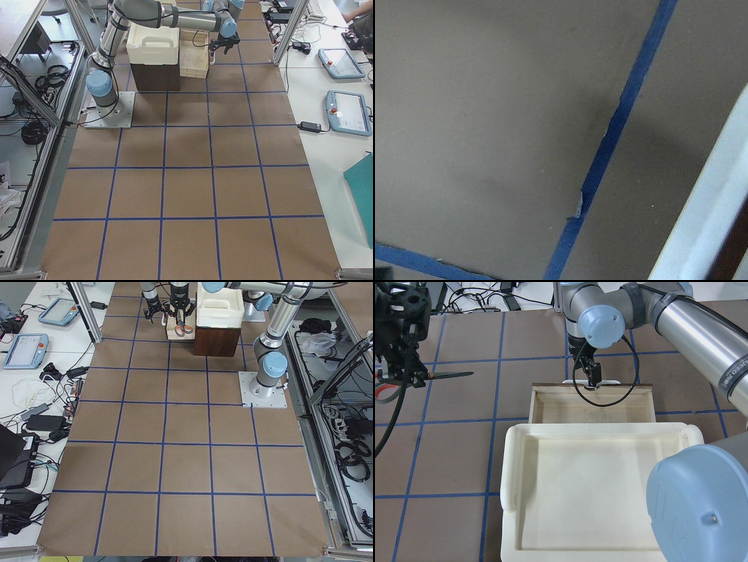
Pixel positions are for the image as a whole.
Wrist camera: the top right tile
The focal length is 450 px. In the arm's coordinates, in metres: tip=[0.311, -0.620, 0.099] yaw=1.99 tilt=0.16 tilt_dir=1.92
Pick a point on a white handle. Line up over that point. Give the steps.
White handle: pixel (726, 196)
Going straight down, the gripper lands at: (489, 194)
Error right in the picture: about 0.054 m
Error up in the picture: about 0.034 m
Picture right, in the arm's axes = (cos(yaw), sin(yaw)) = (cos(1.99), sin(1.99)) = (-0.407, 0.913)
Picture up, in the arm's axes = (-sin(yaw), cos(yaw)) = (-0.913, -0.407)
Move = error right * picture right + error up * picture up = 0.054 * (-0.407, 0.913) + 0.034 * (-0.913, -0.407) = (-0.053, 0.035) m
Target = tip + move = (0.311, -0.620) + (-0.053, 0.035) = (0.258, -0.585) m
Distance to move = sqrt((-0.053)^2 + 0.035^2) = 0.064 m
Lined up already (within 0.02 m)? 0.064 >= 0.02, so no
